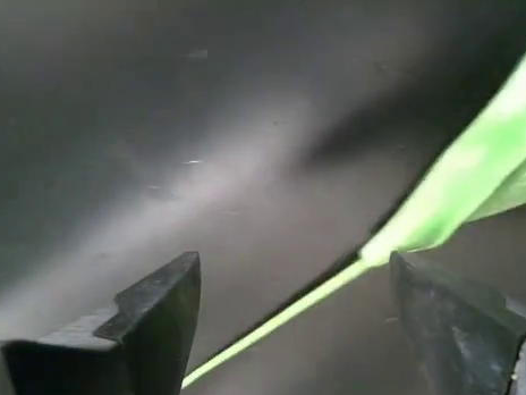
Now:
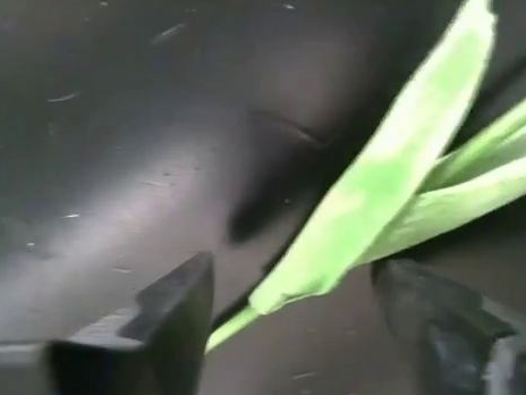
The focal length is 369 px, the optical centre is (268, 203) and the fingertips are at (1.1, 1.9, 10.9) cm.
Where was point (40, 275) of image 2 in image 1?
[158, 216]
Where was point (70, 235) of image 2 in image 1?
[189, 179]
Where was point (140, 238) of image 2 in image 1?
[249, 181]
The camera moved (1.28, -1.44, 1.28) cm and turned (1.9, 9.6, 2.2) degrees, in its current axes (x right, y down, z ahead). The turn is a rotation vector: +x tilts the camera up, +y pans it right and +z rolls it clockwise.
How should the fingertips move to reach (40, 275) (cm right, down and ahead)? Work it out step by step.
Match in image 1: (158, 216)
Lens distortion: small
With the camera's turn undone = (158, 216) rotated by (-1.9, -9.6, -2.2) degrees = (87, 235)
Disparity in x = 87 - 40 = 47 px
Pixels from centre = 87 - 268 = -181 px
Depth = (focal length * move right - pixels from centre * move ahead) / disparity = (369 * 1.28 - (-181) * 1.28) / 47 = (472.32 - (-231.68)) / 47 = 704 / 47 = 15.0 cm
Right of the camera ~ -9.4 cm
Down from the camera ~ 3.0 cm
Offset = (right, down, depth) - fingertips = (-9.4, 3.0, 15.0) - (1.1, 1.9, 10.9) = (-10.5, 1.1, 4.1) cm
Would the fingertips close on that exact spot? no
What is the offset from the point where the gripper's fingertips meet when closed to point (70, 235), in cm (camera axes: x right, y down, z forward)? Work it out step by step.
Match in image 1: (189, 179)
Lens distortion: small
With the camera's turn undone = (189, 179) rotated by (-1.9, -9.6, -2.2) degrees = (121, 195)
Disparity in x = 121 - 70 = 51 px
Pixels from centre = 121 - 268 = -147 px
Depth = (focal length * move right - pixels from centre * move ahead) / disparity = (369 * 1.28 - (-147) * 1.28) / 51 = (472.32 - (-188.16)) / 51 = 660.48 / 51 = 13.0 cm
Right of the camera = (x - centre x) * depth / focal length = (70 - 268) * 13.0 / 369 = -7.0 cm
Down from the camera = (y - centre y) * depth / focal length = (235 - 203) * 13.0 / 369 = 1.1 cm
Offset = (right, down, depth) - fingertips = (-7.0, 1.1, 13.0) - (1.1, 1.9, 10.9) = (-8.1, -0.8, 2.1) cm
Would the fingertips close on that exact spot? no
